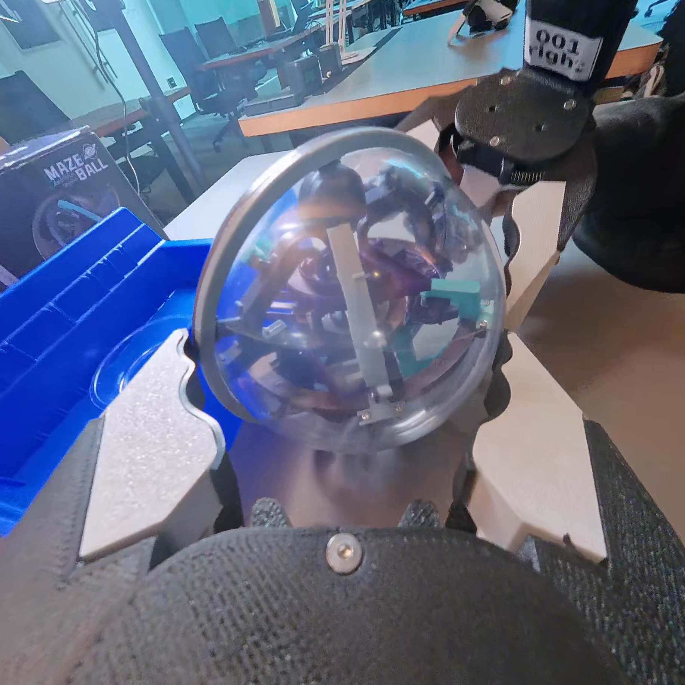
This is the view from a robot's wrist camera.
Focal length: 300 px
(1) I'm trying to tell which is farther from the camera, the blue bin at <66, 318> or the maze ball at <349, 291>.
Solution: the blue bin
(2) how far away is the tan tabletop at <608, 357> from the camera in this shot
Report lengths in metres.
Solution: 0.213m
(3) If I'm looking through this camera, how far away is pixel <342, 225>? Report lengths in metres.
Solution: 0.107m
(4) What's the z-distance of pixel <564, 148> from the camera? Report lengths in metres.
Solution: 0.165m
